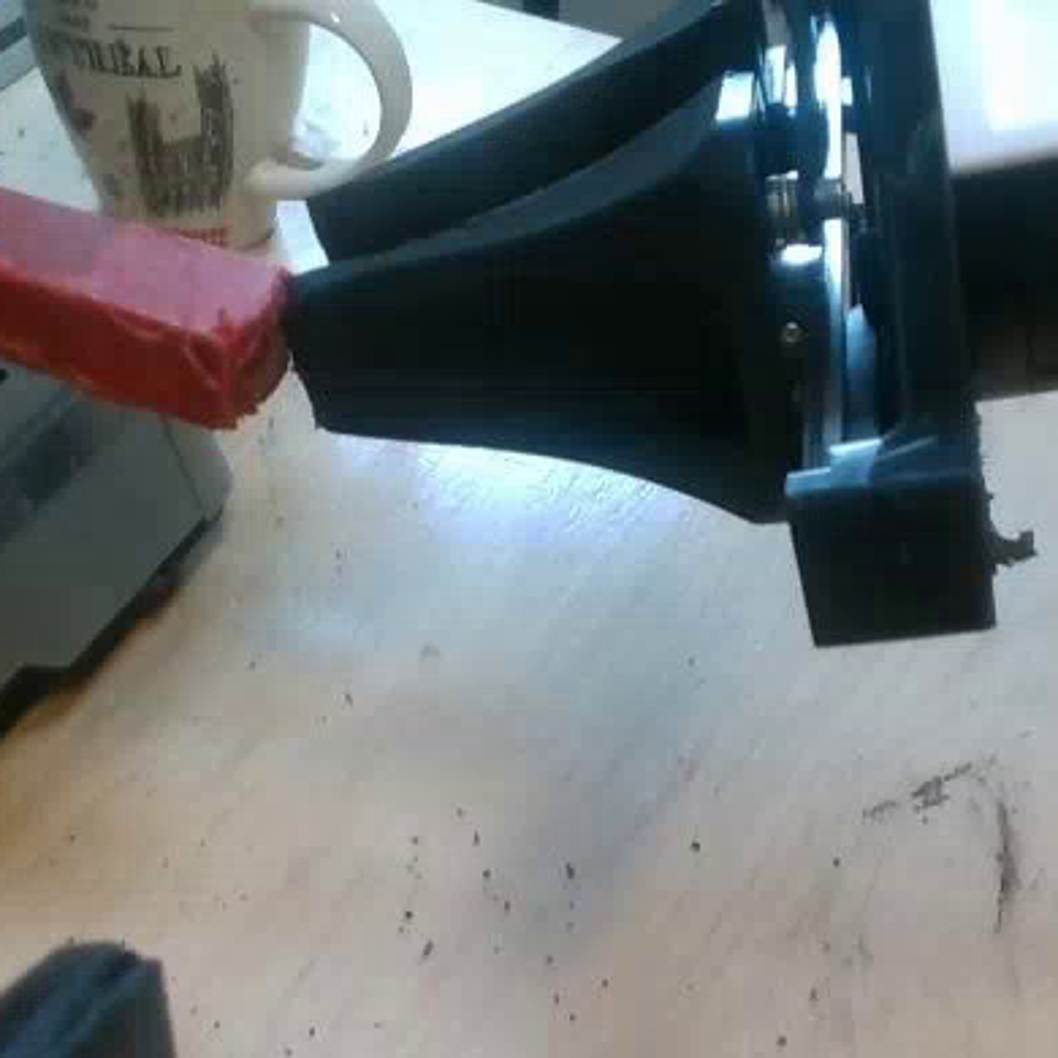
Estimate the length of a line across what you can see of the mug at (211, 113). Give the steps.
True size ≈ 9.2 cm
Opposite edges: (63, 113), (408, 113)
Size in the image = 408 - 63 = 345 px
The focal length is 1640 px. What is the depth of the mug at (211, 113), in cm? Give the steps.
Distance from the camera = focal length × true size / size in the image = 1640 × 9.2 / 345 = 43.7 cm
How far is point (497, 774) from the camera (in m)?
0.36
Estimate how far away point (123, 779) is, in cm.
35.5
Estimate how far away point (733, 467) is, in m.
0.21
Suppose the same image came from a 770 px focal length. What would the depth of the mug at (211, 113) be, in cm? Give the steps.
Distance from the camera = focal length × true size / size in the image = 770 × 9.2 / 345 = 20.5 cm
